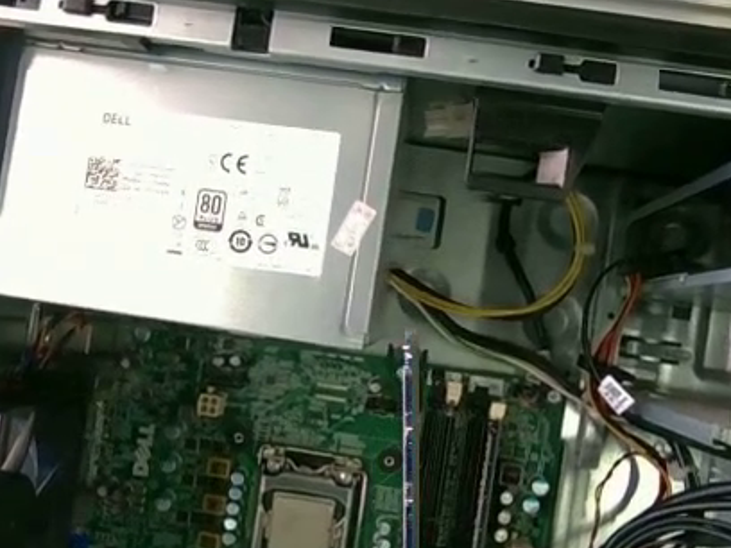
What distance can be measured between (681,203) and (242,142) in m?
0.181

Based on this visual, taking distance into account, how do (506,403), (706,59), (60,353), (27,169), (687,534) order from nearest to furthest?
(706,59) < (27,169) < (687,534) < (60,353) < (506,403)

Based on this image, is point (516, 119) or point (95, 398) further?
point (95, 398)

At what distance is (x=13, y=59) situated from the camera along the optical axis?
0.216 metres

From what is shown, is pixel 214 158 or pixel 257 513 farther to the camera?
pixel 257 513

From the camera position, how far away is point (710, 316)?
0.342 m

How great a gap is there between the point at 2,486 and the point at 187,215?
125 millimetres

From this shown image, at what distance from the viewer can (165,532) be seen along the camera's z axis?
1.132ft

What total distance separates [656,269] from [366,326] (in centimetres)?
14.5

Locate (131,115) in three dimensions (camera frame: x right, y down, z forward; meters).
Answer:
(-0.070, -0.047, 0.214)

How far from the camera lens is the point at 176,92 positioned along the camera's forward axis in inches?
8.39

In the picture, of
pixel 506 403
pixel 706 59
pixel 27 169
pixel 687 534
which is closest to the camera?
pixel 706 59

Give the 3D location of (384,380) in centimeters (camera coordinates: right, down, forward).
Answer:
(0.9, 5.2, 34.5)

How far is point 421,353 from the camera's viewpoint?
0.350 metres

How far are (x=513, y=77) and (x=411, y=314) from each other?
17.2 centimetres

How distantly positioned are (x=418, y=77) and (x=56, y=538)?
9.27 inches

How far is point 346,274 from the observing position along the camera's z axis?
20.7 centimetres

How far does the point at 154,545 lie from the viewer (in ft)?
1.131

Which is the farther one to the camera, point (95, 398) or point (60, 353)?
point (95, 398)

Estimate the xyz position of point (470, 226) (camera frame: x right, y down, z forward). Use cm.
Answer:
(5.2, -2.3, 35.7)

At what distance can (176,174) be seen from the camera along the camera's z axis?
0.212 meters

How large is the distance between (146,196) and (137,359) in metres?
0.162

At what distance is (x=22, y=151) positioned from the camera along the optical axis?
0.215 meters
